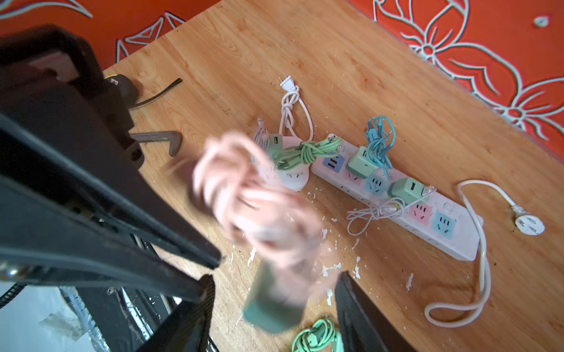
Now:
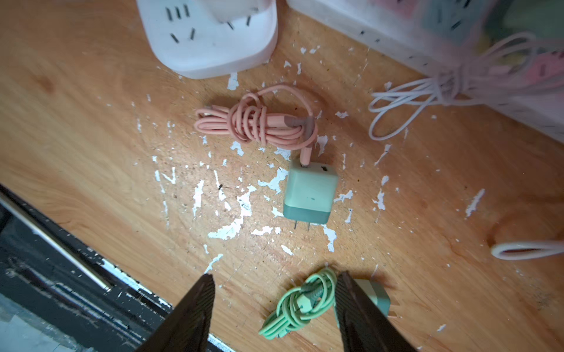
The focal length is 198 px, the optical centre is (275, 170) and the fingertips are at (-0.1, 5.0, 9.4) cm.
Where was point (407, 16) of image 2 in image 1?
[358, 184]
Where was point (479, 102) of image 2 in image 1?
[395, 223]
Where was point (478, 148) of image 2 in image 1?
[403, 248]
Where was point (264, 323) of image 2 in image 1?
out of view
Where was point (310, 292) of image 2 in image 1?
[315, 331]
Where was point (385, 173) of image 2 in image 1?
[358, 255]
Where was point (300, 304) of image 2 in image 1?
[310, 339]
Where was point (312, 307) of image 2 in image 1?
[317, 342]
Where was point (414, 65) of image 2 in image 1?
[364, 202]
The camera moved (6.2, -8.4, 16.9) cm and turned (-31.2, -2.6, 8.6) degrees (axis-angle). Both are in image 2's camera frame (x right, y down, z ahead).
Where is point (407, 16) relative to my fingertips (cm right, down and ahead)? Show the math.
In image 1: (358, 184)
Lens distortion: small, but non-square pixels can throw off triangulation
Depth ≈ 13.7 cm
Right of the camera ≈ 9.2 cm
Down from the camera ≈ -10.0 cm
Offset = (right, down, depth) − fingertips = (9.2, -10.0, 13.7) − (-0.1, 5.0, 9.4) = (9.3, -15.0, 4.3) cm
Would closing now pinch that exact spot? no
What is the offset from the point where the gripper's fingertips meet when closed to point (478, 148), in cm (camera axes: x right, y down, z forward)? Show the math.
In image 1: (403, 248)
Lens distortion: small
Corrected for the turn = (403, 248) rotated by (31.2, 2.6, -8.6) degrees = (414, 117)
Disparity in x = 414 − 478 = -64 px
Pixels from centre = 414 − 275 = 139 px
Depth = (focal length × move right − pixels from centre × move ahead) ÷ disparity = (198 × 6.2 − 139 × 16.9) ÷ (-64) = (1227.6 − 2349.1) ÷ (-64) = -1121.5 ÷ (-64) = 17.5 cm
Right of the camera ≈ 18.1 cm
Down from the camera ≈ -1.8 cm
Offset = (right, down, depth) − fingertips = (18.1, -1.8, 17.5) − (-0.1, 5.0, 9.4) = (18.2, -6.8, 8.1) cm
Would closing now pinch that exact spot? no
